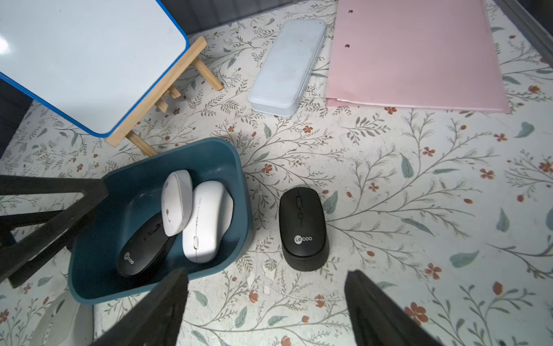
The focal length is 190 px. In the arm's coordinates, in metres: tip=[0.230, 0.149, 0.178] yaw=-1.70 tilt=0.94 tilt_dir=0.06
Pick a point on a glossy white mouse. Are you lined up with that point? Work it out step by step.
Glossy white mouse: at (206, 221)
Going straight down, the gripper lands at: (301, 275)
Error right in the picture ≈ -0.123 m
Error up in the picture ≈ 0.060 m
Picture right, in the arm's axes = (cos(yaw), sin(yaw)) = (cos(-1.70), sin(-1.70)) = (-0.129, -0.992)
Picture up, in the arm's axes = (-sin(yaw), cos(yaw)) = (0.992, -0.129)
Move = error right · picture right + error up · picture up = -0.123 · (-0.129, -0.992) + 0.060 · (0.992, -0.129) = (0.075, 0.114) m
New position = tip + move = (0.230, 0.149) + (0.075, 0.114) = (0.305, 0.263) m
Distance to move = √(0.075² + 0.114²) = 0.136 m
Lined up (within 0.02 m)? 0.136 ≥ 0.02, so no
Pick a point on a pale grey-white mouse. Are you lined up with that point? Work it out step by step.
Pale grey-white mouse: at (176, 203)
Going straight down, the gripper lands at: (301, 275)
Error right in the picture ≈ -0.160 m
Error up in the picture ≈ 0.079 m
Picture right, in the arm's axes = (cos(yaw), sin(yaw)) = (cos(-1.70), sin(-1.70)) = (-0.129, -0.992)
Picture up, in the arm's axes = (-sin(yaw), cos(yaw)) = (0.992, -0.129)
Move = error right · picture right + error up · picture up = -0.160 · (-0.129, -0.992) + 0.079 · (0.992, -0.129) = (0.099, 0.149) m
New position = tip + move = (0.230, 0.149) + (0.099, 0.149) = (0.329, 0.298) m
Distance to move = √(0.099² + 0.149²) = 0.179 m
Lined up (within 0.02 m)? 0.179 ≥ 0.02, so no
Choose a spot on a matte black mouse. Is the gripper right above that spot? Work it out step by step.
Matte black mouse: at (143, 245)
Going straight down, the gripper lands at: (301, 275)
Error right in the picture ≈ -0.220 m
Error up in the picture ≈ 0.032 m
Picture right, in the arm's axes = (cos(yaw), sin(yaw)) = (cos(-1.70), sin(-1.70)) = (-0.129, -0.992)
Picture up, in the arm's axes = (-sin(yaw), cos(yaw)) = (0.992, -0.129)
Move = error right · picture right + error up · picture up = -0.220 · (-0.129, -0.992) + 0.032 · (0.992, -0.129) = (0.060, 0.214) m
New position = tip + move = (0.230, 0.149) + (0.060, 0.214) = (0.290, 0.363) m
Distance to move = √(0.060² + 0.214²) = 0.222 m
Lined up (within 0.02 m)? 0.222 ≥ 0.02, so no
